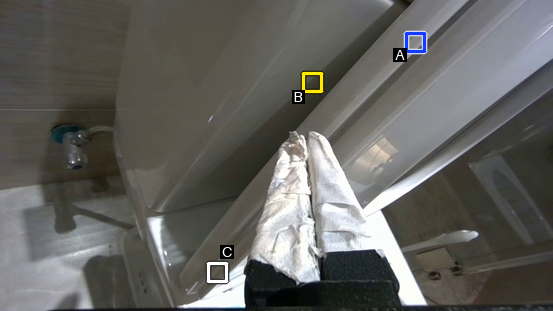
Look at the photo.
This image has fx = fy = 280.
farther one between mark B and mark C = mark C
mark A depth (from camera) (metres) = 0.117
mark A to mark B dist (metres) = 0.055
